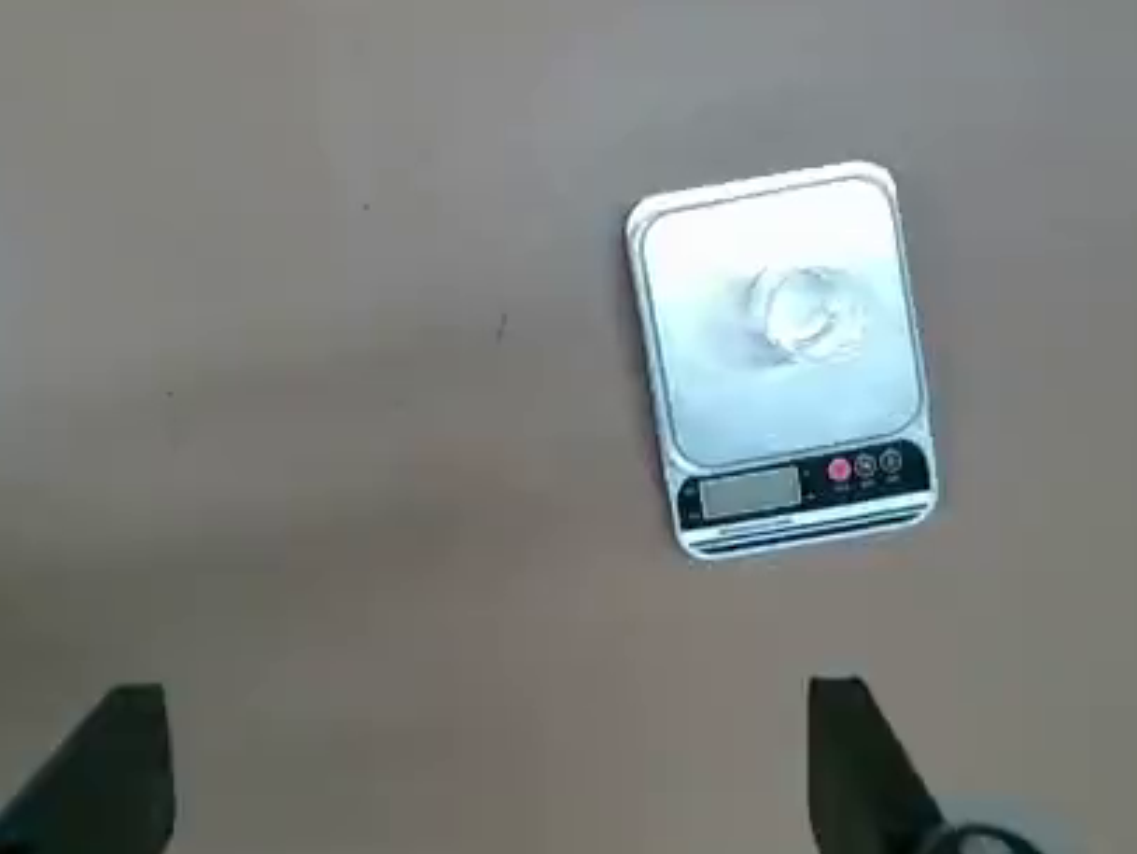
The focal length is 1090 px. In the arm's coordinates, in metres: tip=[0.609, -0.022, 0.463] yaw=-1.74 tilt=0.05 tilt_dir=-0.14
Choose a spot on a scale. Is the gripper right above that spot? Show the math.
Scale: at (782, 343)
Going straight down, the gripper lands at: (547, 350)
Error right in the image: about 0.125 m
Error up in the image: about 0.007 m
Image right, in the arm's axes = (cos(yaw), sin(yaw)) = (cos(-1.74), sin(-1.74)) = (-0.168, -0.986)
Image up, in the arm's axes = (-sin(yaw), cos(yaw)) = (0.986, -0.168)
Move = error right * image right + error up * image up = 0.125 * (-0.168, -0.986) + 0.007 * (0.986, -0.168) = (-0.014, -0.124) m
Target = tip + move = (0.609, -0.022) + (-0.014, -0.124) = (0.595, -0.146) m
Distance to move = sqrt((-0.014)^2 + (-0.124)^2) = 0.125 m
Lined up (within 0.02 m)? 0.125 >= 0.02, so no
